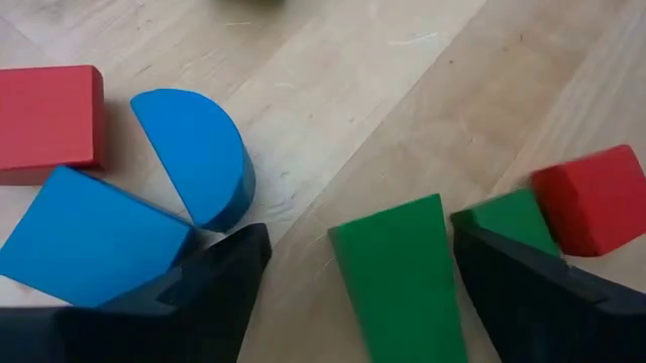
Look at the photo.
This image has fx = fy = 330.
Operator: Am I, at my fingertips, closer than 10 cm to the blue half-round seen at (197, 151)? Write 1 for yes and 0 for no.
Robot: 1
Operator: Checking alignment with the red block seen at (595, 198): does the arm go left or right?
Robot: Confirmed: right.
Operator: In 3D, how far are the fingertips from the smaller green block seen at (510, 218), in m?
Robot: Something like 0.050 m.
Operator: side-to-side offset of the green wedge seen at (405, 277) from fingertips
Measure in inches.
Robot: 0.5 in to the right, more or less.
